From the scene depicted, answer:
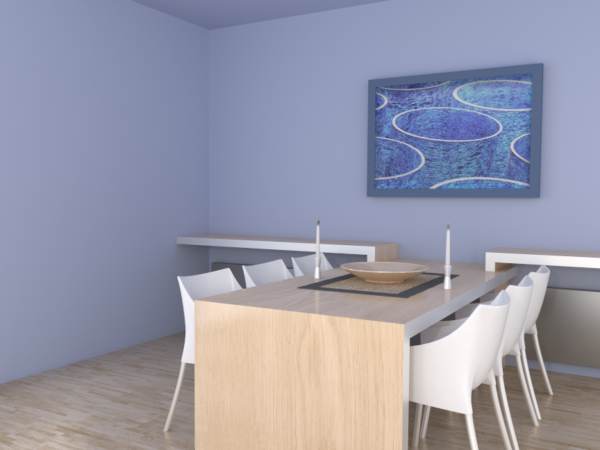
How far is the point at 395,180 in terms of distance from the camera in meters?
4.71

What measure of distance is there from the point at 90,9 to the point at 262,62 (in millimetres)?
1514

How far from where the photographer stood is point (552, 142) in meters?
4.23

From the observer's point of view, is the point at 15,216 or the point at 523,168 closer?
the point at 15,216

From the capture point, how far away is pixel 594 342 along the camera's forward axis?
4079 mm

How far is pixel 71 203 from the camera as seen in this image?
14.0 ft

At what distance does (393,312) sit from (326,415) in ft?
1.64

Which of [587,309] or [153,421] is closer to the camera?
[153,421]

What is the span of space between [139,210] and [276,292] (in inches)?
86.1

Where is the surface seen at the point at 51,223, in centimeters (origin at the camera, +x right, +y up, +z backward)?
(-169, 1, -414)

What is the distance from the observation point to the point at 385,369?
2.37 m

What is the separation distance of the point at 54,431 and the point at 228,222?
2.77 m

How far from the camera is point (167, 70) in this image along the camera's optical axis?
5.11m

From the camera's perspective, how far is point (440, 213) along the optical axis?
4.62 m

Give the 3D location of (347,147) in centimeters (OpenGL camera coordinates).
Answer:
(38, 62, -497)

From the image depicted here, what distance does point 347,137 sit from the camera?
4963mm

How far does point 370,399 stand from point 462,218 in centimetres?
244

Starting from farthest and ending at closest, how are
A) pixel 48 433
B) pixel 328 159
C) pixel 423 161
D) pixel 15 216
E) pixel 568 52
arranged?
pixel 328 159
pixel 423 161
pixel 568 52
pixel 15 216
pixel 48 433

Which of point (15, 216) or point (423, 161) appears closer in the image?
point (15, 216)

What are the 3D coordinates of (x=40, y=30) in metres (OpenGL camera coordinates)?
(-1.71, 1.28, -4.02)

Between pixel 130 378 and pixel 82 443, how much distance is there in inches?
41.2

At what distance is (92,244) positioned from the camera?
4459 mm

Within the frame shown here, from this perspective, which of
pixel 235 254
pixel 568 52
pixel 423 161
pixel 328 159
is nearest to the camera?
pixel 568 52
